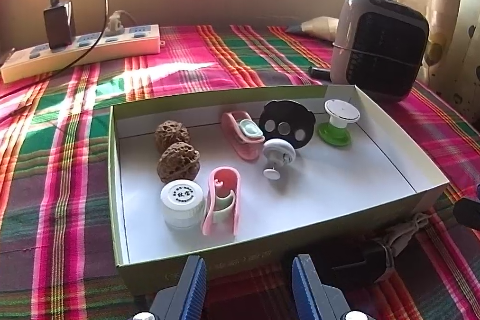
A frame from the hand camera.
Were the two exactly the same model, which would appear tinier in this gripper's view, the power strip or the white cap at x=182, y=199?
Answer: the power strip
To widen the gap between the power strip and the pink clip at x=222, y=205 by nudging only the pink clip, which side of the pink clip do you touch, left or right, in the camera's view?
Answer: left
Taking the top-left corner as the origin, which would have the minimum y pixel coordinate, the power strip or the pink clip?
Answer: the power strip
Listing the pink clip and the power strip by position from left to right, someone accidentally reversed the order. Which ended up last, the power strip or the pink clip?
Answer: the power strip
